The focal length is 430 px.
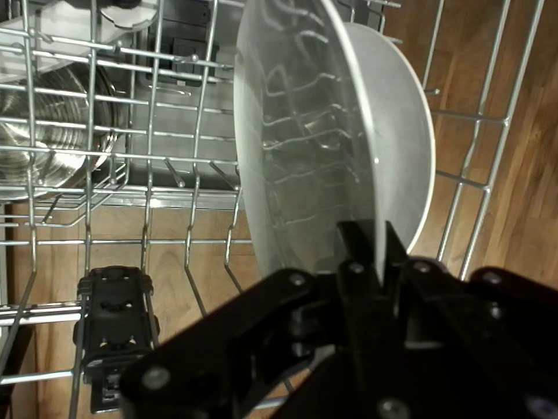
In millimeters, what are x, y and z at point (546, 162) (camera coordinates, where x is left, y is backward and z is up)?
(-871, -1369, 153)

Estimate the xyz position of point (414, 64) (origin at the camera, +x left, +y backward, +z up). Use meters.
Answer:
(-0.358, -1.117, 0.383)

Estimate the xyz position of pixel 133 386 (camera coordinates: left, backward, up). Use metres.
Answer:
(0.028, -0.083, -0.034)

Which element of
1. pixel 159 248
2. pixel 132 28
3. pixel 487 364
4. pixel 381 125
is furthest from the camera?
pixel 159 248

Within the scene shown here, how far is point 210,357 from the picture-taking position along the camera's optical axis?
92 mm

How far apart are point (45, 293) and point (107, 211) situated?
0.800 ft

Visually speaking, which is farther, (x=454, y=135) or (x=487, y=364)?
(x=454, y=135)

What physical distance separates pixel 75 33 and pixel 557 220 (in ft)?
5.27

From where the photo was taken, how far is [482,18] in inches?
44.93

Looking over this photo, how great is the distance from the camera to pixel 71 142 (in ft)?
1.70

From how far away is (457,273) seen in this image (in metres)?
1.39

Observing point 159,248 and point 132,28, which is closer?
point 132,28

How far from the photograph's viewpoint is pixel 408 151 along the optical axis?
26.5 centimetres

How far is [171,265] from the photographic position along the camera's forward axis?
3.530 ft

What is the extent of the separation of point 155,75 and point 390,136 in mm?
198

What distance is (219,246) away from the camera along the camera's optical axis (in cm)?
112.0

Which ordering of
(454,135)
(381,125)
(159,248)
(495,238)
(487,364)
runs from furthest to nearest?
(495,238)
(454,135)
(159,248)
(381,125)
(487,364)

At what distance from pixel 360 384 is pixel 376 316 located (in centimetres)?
2.6

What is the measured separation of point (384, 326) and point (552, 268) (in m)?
1.76

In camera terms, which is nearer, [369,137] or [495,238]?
[369,137]

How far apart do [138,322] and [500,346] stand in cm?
29.3

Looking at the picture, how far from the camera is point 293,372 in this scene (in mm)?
123

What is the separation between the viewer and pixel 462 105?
1.20 m
